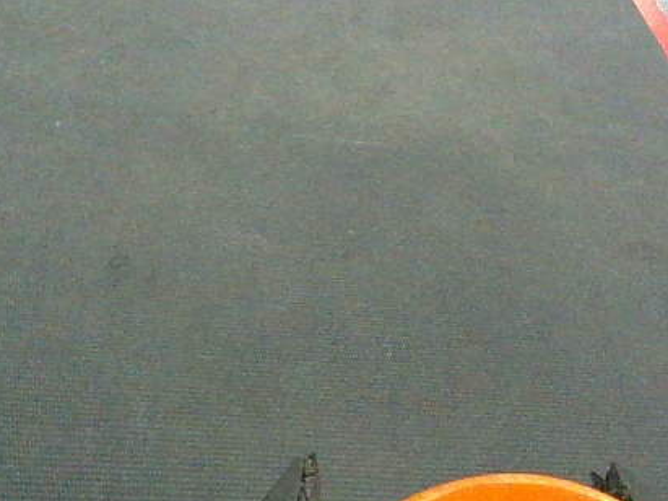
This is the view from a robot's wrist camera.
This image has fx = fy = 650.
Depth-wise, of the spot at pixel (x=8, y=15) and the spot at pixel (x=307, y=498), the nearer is the spot at pixel (x=307, y=498).
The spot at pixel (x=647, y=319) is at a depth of 328 millimetres.
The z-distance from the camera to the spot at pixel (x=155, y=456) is 248 millimetres.
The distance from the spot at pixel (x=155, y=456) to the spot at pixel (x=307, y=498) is 182 millimetres.
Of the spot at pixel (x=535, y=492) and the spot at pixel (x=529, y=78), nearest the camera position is the spot at pixel (x=535, y=492).
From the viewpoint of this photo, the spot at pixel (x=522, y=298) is 327 millimetres away.
